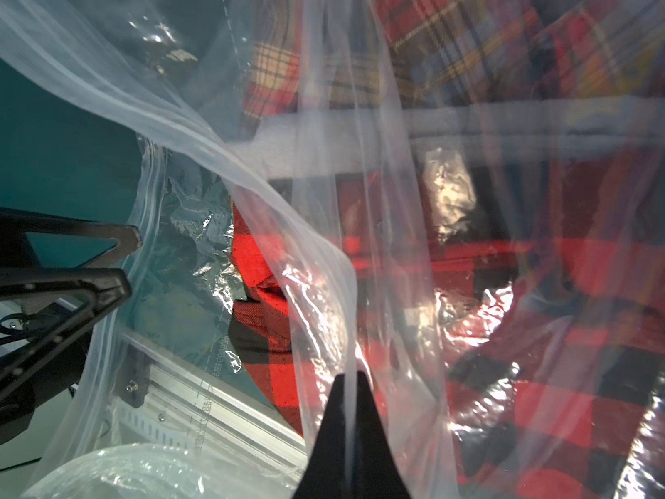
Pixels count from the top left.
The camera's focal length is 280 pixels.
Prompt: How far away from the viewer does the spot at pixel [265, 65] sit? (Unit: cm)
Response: about 17.2 centimeters

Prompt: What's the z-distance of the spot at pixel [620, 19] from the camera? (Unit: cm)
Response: about 12.7 centimeters

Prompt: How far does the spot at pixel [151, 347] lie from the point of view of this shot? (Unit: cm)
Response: about 31.7 centimeters

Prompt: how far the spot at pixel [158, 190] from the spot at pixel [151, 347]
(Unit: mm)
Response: about 165 millimeters

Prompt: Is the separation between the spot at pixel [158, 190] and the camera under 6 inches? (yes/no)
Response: no

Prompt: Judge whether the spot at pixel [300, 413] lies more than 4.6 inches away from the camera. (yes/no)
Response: yes

